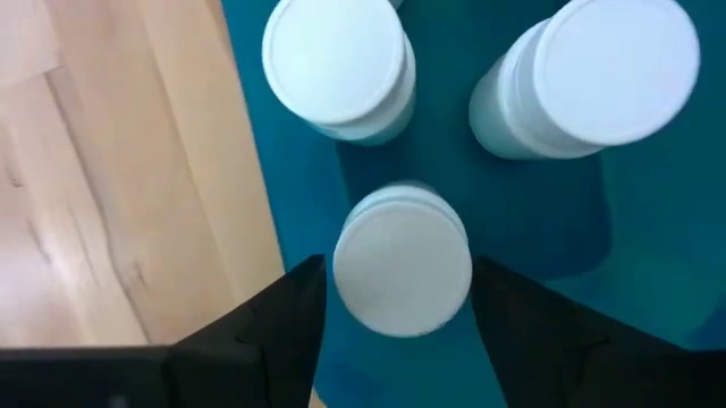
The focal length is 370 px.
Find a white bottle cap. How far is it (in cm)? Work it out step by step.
Pixel: (402, 258)
Opposite edges: (334, 268), (471, 268)
Apparent size = 471 − 334 = 137 px
Physical size ≈ 3.4 cm
Distance from the camera = focal length × physical size / apparent size = 370 × 3.4 / 137 = 9.2 cm
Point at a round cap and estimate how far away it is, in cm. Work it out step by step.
Pixel: (334, 39)
Opposite edges: (263, 62), (403, 62)
Apparent size = 403 − 263 = 140 px
Physical size ≈ 3.5 cm
Distance from the camera = focal length × physical size / apparent size = 370 × 3.5 / 140 = 9.2 cm
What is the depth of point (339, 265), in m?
0.093
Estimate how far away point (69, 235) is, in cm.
18.3
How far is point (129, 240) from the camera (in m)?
0.180
